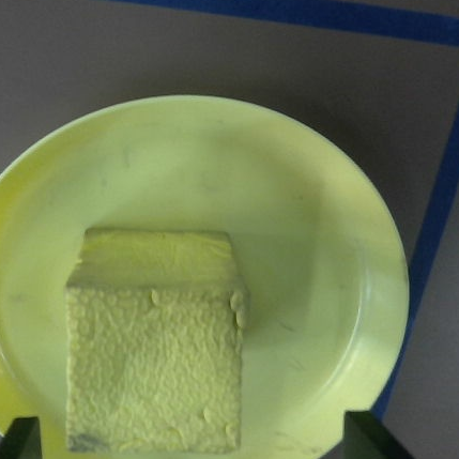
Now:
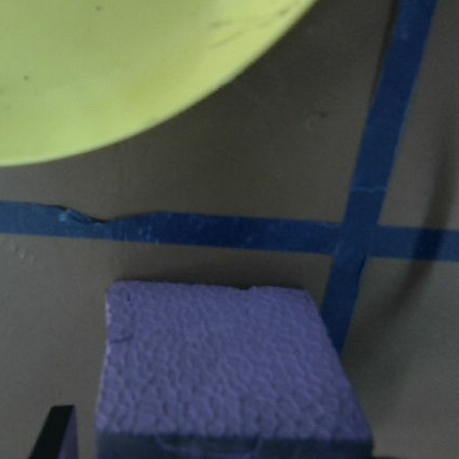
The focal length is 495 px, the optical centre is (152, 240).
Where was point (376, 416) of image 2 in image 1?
out of view
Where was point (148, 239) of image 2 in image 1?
out of view
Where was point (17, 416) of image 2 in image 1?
out of view
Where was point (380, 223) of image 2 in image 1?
out of view
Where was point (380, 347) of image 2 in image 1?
out of view
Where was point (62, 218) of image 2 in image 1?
out of view
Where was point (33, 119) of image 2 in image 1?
out of view
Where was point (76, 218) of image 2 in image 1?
out of view
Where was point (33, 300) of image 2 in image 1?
out of view
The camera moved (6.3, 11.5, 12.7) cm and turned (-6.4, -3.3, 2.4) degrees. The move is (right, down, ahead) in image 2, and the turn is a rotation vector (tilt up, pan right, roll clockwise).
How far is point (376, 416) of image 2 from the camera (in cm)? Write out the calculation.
Same point in image 1: out of view, so can't triangulate
Depth ≈ 17.1 cm
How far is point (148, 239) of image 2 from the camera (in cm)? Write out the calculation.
Same point in image 1: out of view, so can't triangulate
Depth ≈ 14.4 cm
